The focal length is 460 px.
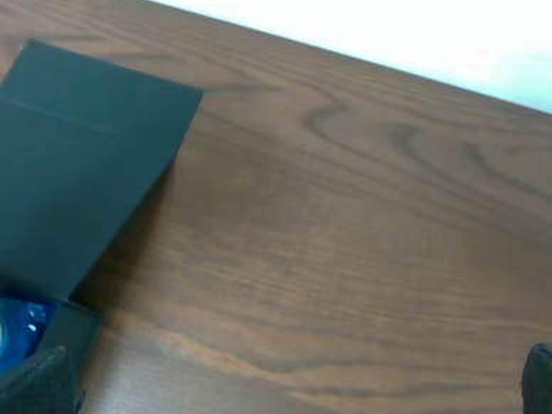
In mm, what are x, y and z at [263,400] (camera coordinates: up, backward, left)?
(-161, -383, 10)

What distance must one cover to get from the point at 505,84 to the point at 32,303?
493mm

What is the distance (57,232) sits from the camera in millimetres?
368

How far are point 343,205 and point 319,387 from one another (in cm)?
16.8

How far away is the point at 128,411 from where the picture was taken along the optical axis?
379 millimetres

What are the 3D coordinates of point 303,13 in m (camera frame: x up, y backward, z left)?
(0.206, -0.492, -0.030)

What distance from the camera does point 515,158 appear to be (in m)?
0.47

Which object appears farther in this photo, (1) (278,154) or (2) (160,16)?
(2) (160,16)

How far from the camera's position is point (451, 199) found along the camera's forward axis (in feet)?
1.48

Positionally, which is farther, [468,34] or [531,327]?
[468,34]

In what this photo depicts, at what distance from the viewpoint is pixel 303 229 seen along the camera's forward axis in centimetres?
43.6

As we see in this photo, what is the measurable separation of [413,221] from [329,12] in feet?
0.77

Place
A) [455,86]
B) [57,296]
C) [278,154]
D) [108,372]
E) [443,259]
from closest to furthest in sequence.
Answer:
[57,296]
[108,372]
[443,259]
[278,154]
[455,86]

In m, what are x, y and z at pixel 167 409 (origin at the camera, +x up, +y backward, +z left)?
(-0.166, -0.380, 0.089)

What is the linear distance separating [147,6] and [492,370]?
1.689ft

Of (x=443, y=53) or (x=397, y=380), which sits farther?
(x=443, y=53)

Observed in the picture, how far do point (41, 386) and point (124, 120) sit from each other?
420 millimetres

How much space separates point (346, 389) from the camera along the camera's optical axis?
387mm

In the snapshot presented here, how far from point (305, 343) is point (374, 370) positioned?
0.06m

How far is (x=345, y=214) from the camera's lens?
0.44 m

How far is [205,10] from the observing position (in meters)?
0.52

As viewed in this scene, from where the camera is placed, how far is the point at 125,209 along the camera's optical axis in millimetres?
396

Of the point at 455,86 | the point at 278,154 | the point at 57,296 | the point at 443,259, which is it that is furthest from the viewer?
the point at 455,86
